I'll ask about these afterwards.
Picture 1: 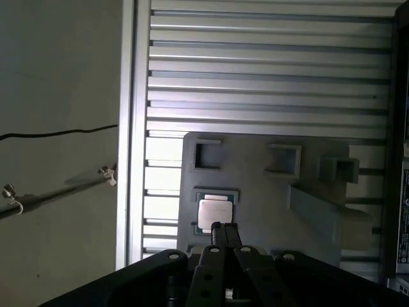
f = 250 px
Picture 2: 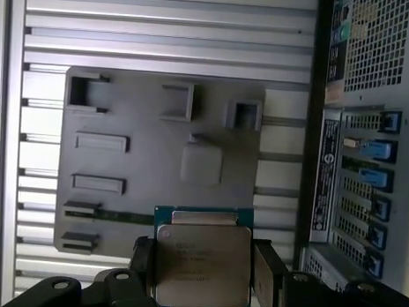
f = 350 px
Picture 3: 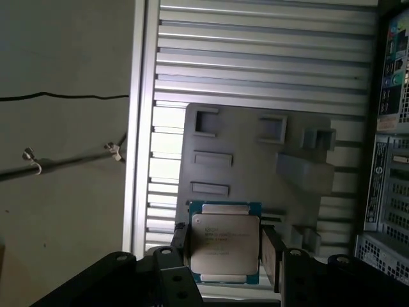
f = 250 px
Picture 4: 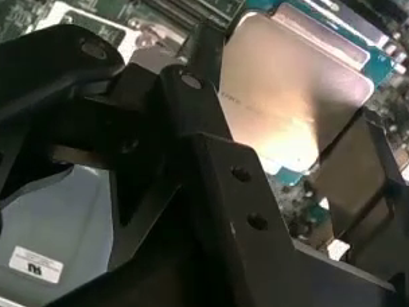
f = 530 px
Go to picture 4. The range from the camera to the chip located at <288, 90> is 14.0 cm.
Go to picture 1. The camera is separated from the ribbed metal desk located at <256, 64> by 33.0 cm.
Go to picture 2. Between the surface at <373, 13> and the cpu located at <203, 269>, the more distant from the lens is the surface at <373, 13>.
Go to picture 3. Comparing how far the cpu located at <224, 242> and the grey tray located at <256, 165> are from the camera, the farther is the grey tray.
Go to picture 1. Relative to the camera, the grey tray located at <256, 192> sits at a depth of 32.9 cm.
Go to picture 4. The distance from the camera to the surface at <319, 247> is 42.6 cm.
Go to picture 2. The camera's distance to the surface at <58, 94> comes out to 37.4 cm.
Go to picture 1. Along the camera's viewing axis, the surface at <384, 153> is 33.0 cm out.
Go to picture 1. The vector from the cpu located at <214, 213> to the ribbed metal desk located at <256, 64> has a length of 20.0 cm.
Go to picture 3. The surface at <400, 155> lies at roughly 33.6 cm from the camera.
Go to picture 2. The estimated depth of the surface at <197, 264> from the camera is 15.8 cm.
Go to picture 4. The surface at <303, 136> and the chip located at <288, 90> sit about 1.7 cm from each other.
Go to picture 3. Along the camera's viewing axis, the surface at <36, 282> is 129.9 cm out.
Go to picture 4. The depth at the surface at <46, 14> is 33.5 cm.
